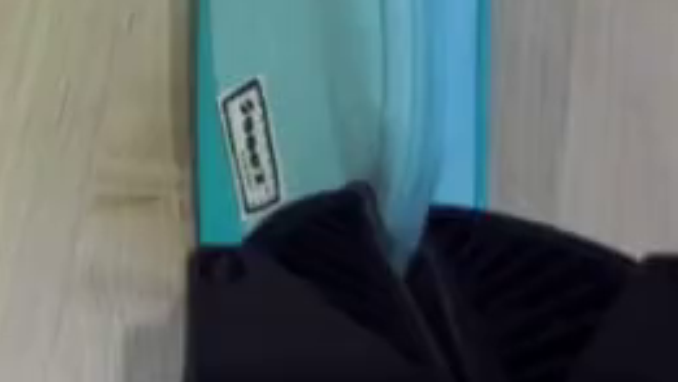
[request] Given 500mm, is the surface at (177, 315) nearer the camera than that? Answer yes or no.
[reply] yes
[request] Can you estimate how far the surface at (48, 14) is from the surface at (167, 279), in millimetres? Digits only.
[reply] 91
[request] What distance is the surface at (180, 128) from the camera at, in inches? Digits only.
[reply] 11.1
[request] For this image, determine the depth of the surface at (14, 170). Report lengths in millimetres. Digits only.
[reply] 266
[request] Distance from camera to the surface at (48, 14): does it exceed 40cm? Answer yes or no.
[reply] no
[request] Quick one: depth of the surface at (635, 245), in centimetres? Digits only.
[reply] 30.5
